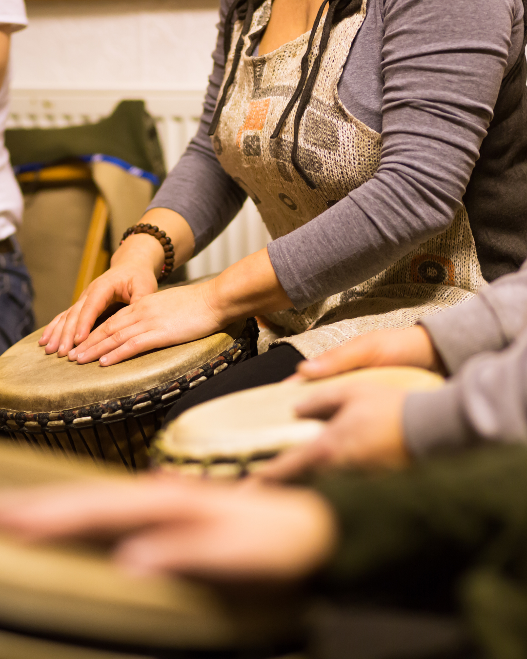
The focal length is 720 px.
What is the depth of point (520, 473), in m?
0.455
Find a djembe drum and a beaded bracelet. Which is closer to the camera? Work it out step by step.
Djembe drum: pixel (260, 422), depth ≈ 56.6 cm
Beaded bracelet: pixel (163, 242), depth ≈ 93.7 cm
Depths: 56.6 < 93.7
Answer: djembe drum
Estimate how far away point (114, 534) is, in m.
0.452
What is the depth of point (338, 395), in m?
0.541
